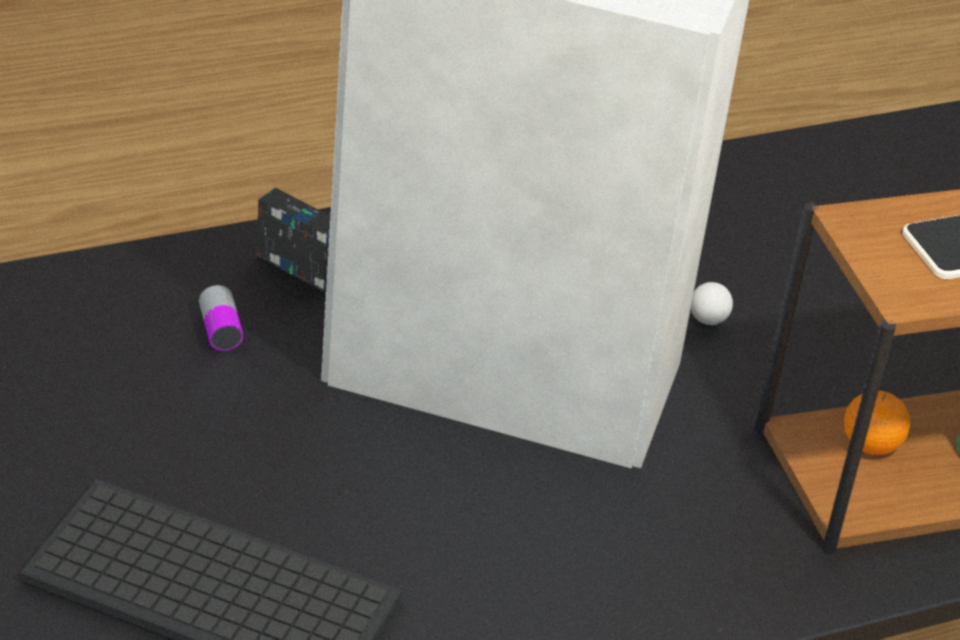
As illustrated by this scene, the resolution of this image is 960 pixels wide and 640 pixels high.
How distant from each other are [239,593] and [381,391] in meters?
0.298

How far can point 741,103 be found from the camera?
427.5 centimetres

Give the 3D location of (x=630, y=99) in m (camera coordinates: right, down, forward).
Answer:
(0.125, -0.183, 1.870)

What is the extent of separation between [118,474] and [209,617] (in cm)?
20.9

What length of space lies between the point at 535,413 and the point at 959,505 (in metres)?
0.403

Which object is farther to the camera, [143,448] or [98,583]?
[143,448]

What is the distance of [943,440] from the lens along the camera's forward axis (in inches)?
85.25

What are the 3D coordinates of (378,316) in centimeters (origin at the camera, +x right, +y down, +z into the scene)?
(-9.4, -0.3, 209.7)

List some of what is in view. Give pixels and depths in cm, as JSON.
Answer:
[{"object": "battery", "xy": [220, 318], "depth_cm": 218.1}]

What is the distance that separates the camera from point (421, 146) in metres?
1.964

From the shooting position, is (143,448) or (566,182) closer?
(566,182)

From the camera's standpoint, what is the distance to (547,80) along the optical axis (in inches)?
74.14

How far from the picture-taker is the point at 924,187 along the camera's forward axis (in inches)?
98.77

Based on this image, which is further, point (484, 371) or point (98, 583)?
point (484, 371)

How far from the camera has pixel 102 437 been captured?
2087mm

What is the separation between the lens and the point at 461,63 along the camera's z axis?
1.899 m

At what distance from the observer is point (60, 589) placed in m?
1.924

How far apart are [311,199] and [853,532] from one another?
201.6cm
